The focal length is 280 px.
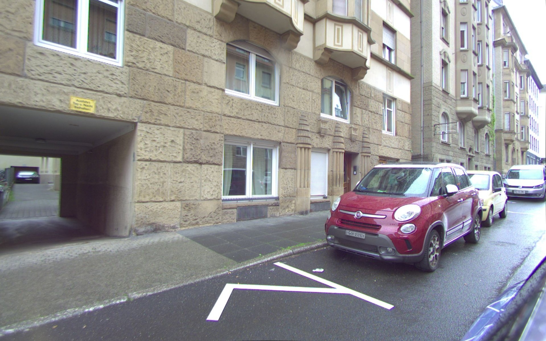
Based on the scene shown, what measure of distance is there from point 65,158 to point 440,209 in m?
14.4

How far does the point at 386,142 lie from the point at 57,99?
11913 mm

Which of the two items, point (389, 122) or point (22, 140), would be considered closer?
point (22, 140)

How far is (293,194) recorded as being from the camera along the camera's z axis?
8805 mm

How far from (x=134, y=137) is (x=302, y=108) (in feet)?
16.9

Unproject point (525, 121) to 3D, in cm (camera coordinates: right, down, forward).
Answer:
(3335, -574, 3681)

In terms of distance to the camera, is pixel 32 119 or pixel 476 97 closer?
pixel 32 119

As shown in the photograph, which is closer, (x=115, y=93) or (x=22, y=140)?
(x=115, y=93)

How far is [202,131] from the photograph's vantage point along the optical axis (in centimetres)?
684

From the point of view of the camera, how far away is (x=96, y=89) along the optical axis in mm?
5374

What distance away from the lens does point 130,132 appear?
633 centimetres

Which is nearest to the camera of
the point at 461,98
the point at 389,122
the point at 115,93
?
the point at 115,93

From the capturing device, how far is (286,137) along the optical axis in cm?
862

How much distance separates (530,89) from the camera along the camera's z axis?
3730 centimetres

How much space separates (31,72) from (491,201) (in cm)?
1066

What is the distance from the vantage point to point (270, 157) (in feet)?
29.2

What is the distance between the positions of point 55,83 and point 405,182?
25.1 ft

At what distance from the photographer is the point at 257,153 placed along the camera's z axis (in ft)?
29.1

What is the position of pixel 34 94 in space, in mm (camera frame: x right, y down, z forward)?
(-3975, -1188, 4773)

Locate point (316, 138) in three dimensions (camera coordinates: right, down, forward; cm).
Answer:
(157, -92, 952)

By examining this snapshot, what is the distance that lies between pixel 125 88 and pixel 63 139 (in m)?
5.33

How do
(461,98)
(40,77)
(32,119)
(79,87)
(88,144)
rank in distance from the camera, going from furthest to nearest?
(461,98), (88,144), (32,119), (79,87), (40,77)

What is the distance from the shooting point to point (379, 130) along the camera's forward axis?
12385 millimetres
